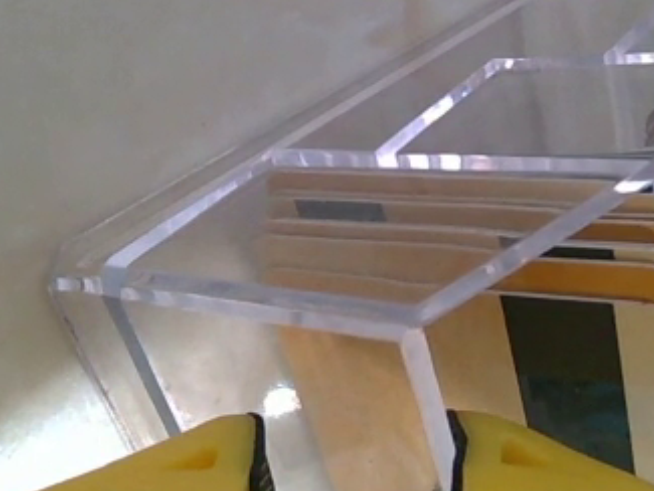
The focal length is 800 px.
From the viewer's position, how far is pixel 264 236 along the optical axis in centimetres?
10.7

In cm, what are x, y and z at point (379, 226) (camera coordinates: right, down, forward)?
(0.6, -0.2, 9.8)

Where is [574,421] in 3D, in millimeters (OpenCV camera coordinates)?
(30, 21, 98)

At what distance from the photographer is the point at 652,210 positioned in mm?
83

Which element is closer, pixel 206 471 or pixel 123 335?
pixel 206 471

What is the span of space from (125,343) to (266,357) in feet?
0.080

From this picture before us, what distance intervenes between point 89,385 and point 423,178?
2.02 inches

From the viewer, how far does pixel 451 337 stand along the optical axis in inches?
3.93

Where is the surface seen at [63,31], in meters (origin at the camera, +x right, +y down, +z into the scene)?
(-0.031, -0.025, 0.091)

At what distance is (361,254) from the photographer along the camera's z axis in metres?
0.095

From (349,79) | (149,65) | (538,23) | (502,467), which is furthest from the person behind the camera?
(538,23)

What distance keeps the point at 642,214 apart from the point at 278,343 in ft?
0.195

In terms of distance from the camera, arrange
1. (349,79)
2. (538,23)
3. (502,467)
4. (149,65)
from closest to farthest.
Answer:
(502,467), (149,65), (349,79), (538,23)

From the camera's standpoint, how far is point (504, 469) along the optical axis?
0.079m

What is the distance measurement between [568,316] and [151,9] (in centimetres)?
6.2

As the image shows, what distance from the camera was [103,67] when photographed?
9.5 centimetres

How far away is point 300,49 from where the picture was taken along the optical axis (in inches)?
4.44

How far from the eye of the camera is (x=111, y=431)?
0.362 ft

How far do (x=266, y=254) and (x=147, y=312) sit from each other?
0.018 m

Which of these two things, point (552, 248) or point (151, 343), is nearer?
point (552, 248)

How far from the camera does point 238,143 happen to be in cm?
11.0

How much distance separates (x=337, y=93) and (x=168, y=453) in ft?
0.196

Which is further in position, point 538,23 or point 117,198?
point 538,23
